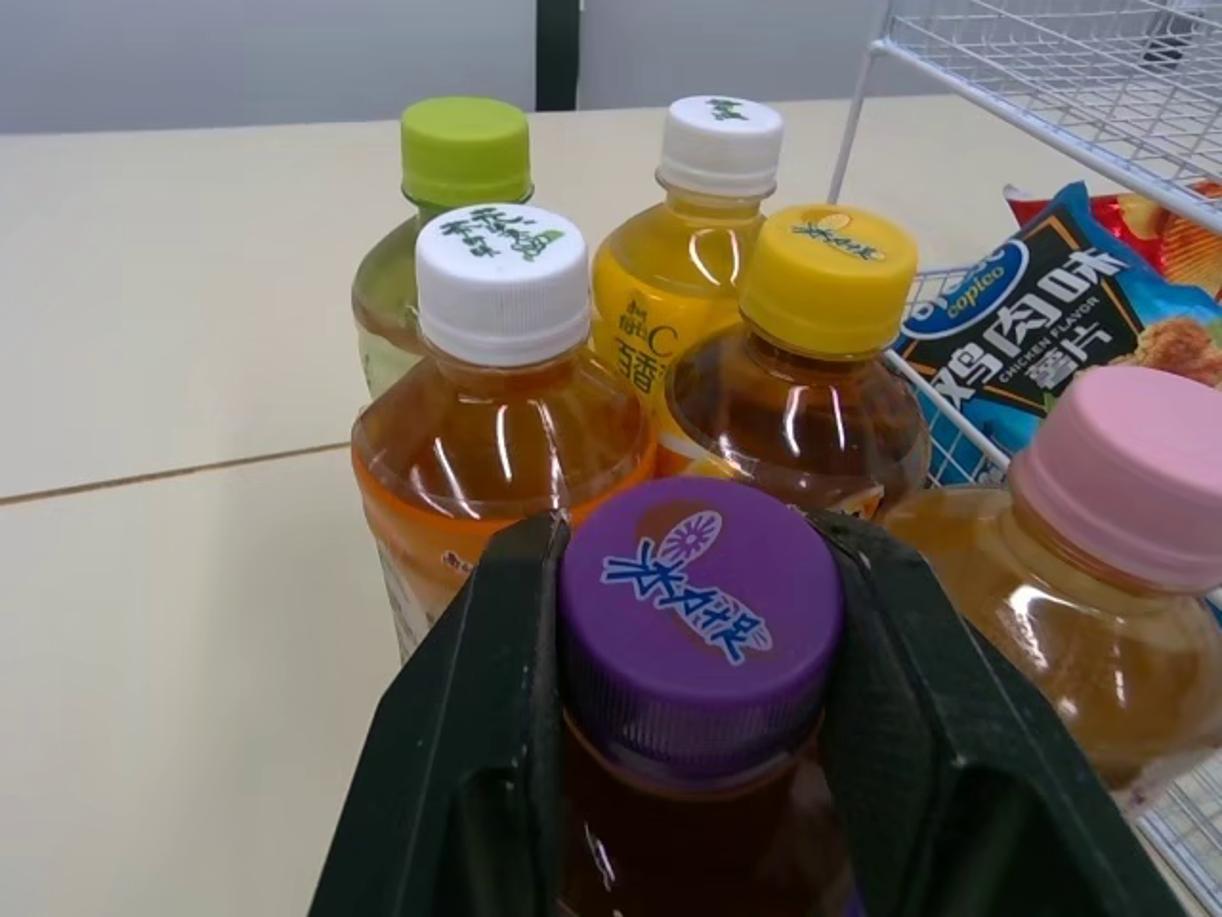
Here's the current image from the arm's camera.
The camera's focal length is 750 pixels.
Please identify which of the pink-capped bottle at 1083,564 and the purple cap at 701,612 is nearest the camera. the purple cap
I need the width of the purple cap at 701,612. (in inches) 1.1 inches
